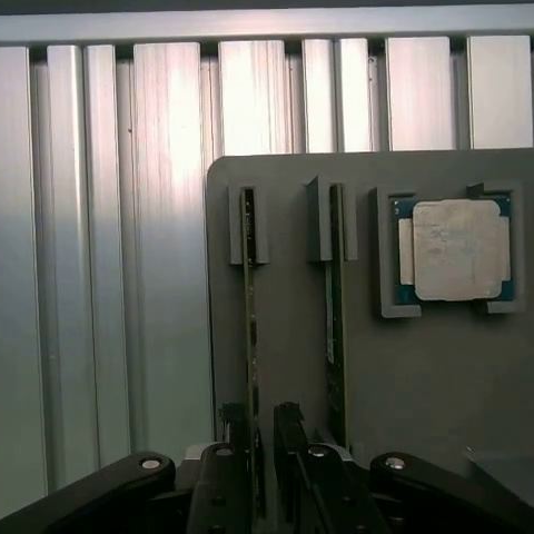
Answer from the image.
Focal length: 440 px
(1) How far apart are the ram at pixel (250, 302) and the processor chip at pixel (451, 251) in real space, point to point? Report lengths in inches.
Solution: 3.5 in
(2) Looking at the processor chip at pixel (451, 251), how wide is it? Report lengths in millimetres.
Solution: Somewhere near 43 mm.
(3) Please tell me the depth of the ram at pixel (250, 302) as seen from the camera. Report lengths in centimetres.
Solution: 18.7 cm from the camera.
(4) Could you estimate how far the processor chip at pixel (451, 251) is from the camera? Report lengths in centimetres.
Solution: About 18.7 cm from the camera.
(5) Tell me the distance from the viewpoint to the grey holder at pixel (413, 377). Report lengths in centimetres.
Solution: Looks like 20.0 cm.
